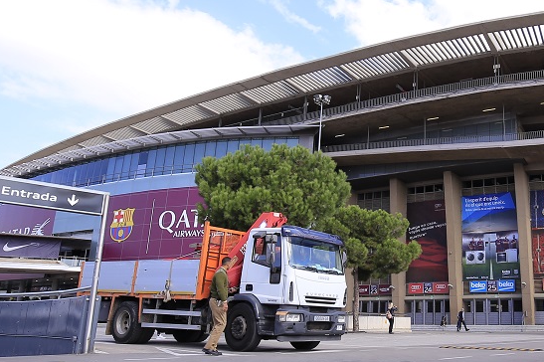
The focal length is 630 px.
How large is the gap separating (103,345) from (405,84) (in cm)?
3995

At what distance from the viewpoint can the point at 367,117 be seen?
5219 centimetres

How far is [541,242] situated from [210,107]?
108ft

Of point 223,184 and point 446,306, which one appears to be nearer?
point 223,184

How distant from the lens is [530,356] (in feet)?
44.6

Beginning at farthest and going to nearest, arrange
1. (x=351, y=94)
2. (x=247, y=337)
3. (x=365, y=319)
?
(x=351, y=94) > (x=365, y=319) > (x=247, y=337)

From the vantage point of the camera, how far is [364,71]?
5124 centimetres

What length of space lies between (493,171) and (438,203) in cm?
538

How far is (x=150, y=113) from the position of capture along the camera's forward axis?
65827 millimetres

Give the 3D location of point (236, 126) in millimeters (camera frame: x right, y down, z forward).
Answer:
(-2745, -4647, 55429)

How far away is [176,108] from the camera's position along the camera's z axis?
63.4 metres

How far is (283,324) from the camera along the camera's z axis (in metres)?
14.9

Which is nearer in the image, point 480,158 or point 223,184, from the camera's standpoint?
point 223,184

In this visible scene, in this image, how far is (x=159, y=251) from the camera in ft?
171

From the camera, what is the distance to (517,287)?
151 feet

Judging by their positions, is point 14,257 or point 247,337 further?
point 14,257

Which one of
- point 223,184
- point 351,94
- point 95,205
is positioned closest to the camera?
point 95,205

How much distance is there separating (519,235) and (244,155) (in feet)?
85.2

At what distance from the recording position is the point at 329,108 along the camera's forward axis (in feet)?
188

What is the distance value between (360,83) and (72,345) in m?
41.1

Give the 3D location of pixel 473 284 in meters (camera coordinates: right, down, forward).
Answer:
(15.77, 8.21, 47.89)

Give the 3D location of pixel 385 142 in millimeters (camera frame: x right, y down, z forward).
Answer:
(9947, -3346, 54544)

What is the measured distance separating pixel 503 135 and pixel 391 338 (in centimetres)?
2575
